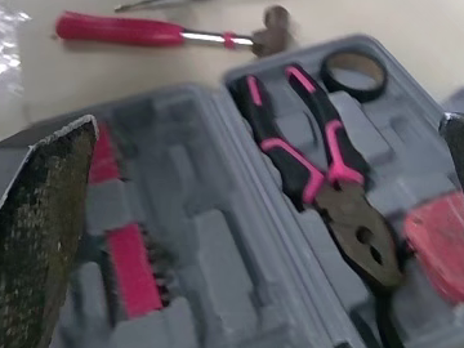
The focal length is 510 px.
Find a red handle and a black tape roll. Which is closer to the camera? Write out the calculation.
Red handle: pixel (75, 26), depth ≈ 38.7 cm
Black tape roll: pixel (353, 61), depth ≈ 33.0 cm
Compare the depths: 33.0 < 38.7
Answer: black tape roll
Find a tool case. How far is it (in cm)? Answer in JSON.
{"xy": [264, 297], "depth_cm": 23.6}
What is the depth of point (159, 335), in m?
0.223
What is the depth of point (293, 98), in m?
0.322
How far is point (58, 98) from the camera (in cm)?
35.3
